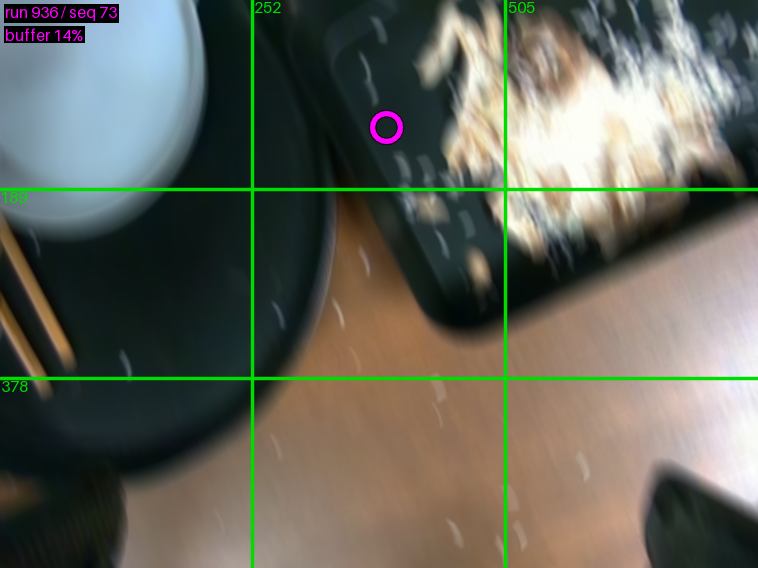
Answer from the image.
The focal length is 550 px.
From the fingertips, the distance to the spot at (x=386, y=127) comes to 0.241 meters.
